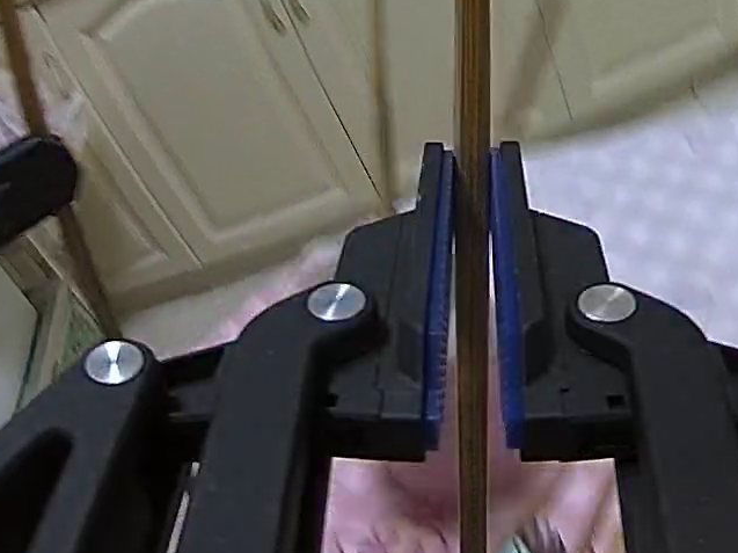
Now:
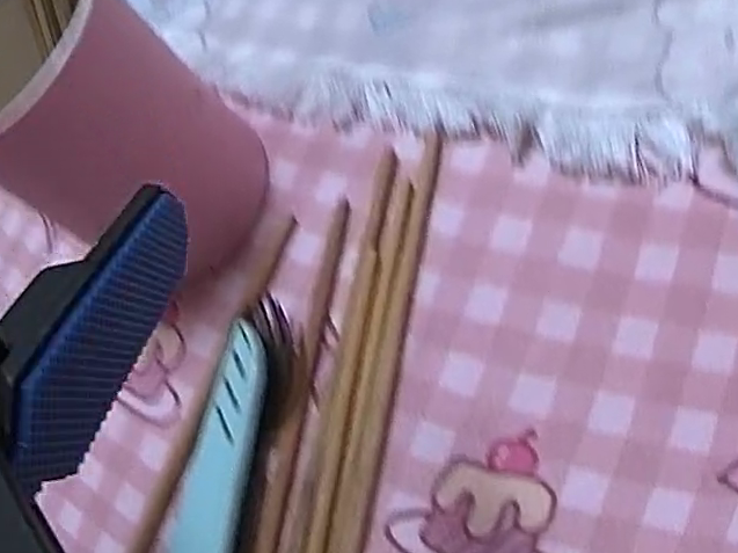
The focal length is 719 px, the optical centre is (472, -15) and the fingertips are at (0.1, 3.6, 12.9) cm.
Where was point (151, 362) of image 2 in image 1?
out of view
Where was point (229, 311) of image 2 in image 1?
[500, 530]
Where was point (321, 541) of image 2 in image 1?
out of view
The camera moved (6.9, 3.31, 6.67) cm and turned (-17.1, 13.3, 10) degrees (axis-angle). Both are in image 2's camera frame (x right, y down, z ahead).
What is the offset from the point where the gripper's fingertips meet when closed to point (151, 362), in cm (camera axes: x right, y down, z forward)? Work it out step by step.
Match in image 1: out of view, so can't triangulate
Estimated depth ≈ 22.3 cm
Right of the camera ≈ -12.1 cm
Down from the camera ≈ 14.2 cm
Offset = (right, down, depth) − fingertips = (-12.1, 14.2, 22.3) − (0.1, 3.6, 12.9) = (-12.2, 10.6, 9.4) cm
Between the fingers? no
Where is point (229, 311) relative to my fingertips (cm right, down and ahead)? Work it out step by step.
Match in image 1: (500, 530)
Lens distortion: too large to triangulate
Estimated depth ≈ 23.0 cm
Right of the camera ≈ -8.8 cm
Down from the camera ≈ 11.8 cm
Offset = (right, down, depth) − fingertips = (-8.8, 11.8, 23.0) − (0.1, 3.6, 12.9) = (-8.9, 8.2, 10.1) cm
Between the fingers? no
